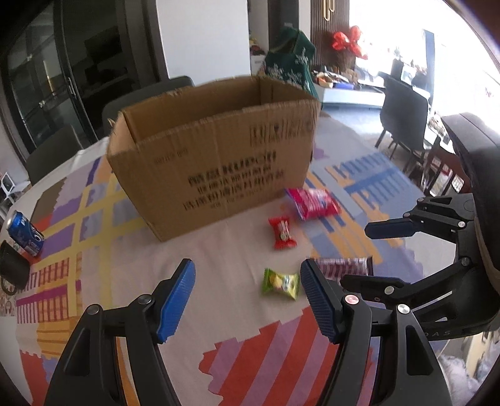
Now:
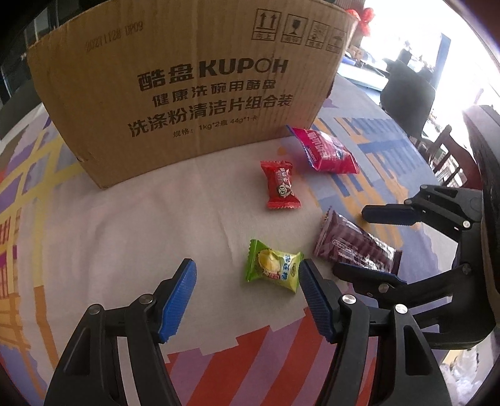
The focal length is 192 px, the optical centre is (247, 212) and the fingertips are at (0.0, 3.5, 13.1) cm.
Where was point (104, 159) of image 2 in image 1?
[166, 224]
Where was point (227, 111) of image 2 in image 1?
[243, 189]
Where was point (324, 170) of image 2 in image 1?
[312, 218]
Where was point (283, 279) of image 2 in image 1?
[285, 291]
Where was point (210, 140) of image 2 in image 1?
[234, 207]
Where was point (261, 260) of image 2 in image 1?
[271, 279]
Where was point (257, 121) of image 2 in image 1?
[263, 190]
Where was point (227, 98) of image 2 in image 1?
[242, 182]
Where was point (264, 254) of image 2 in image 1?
[273, 276]
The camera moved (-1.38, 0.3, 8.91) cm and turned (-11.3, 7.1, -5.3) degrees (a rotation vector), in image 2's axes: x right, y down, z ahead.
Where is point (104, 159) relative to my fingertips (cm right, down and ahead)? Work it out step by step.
In image 1: (166, 224)
Lens distortion: too large to triangulate
Estimated depth: about 11.5 cm
Right of the camera: about -11.2 cm
Down from the camera: about -4.1 cm
Offset = (right, down, depth) - fingertips = (-11.2, -4.1, 11.5) - (0.0, 3.5, 13.1) = (-11.2, -7.6, -1.6) cm
Is that point where the fingertips would close? no
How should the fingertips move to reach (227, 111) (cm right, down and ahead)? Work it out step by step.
In image 1: (243, 189)
Lens distortion: too large to triangulate
Estimated depth: about 13.3 cm
Right of the camera: about -1.5 cm
Down from the camera: about -7.8 cm
Offset = (right, down, depth) - fingertips = (-1.5, -7.8, 13.3) - (0.0, 3.5, 13.1) = (-1.5, -11.3, 0.2) cm
Is that point where the fingertips would close? no
